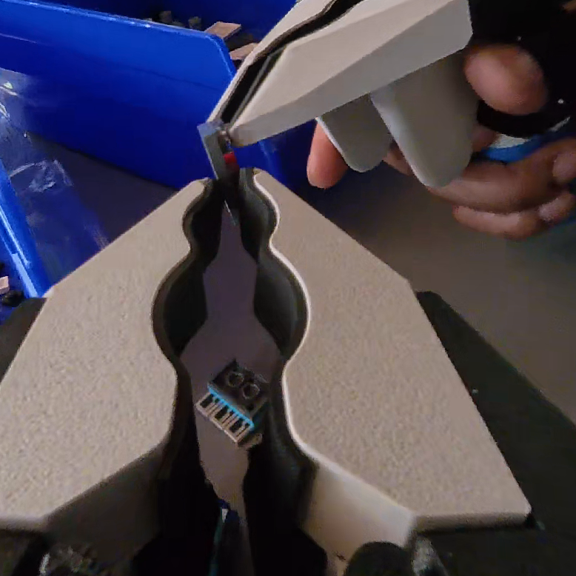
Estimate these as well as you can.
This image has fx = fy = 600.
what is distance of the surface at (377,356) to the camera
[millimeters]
87 millimeters
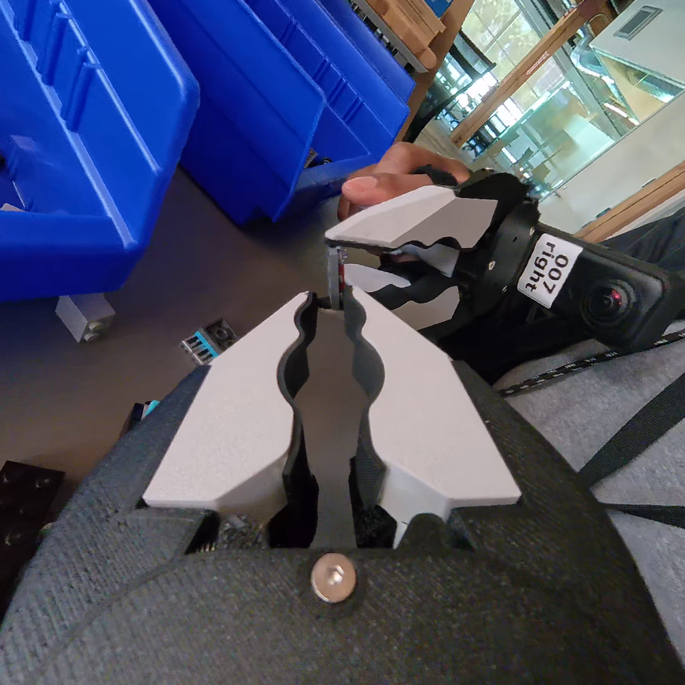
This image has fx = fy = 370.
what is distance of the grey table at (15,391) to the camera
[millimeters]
123 millimeters
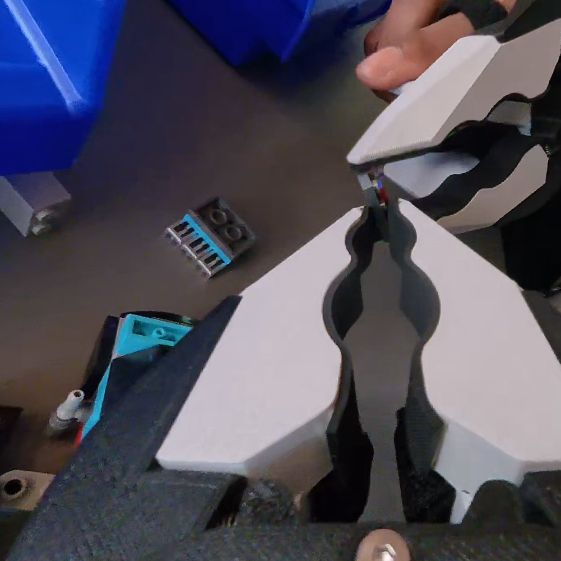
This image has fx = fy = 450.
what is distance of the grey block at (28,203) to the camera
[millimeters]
146 millimeters
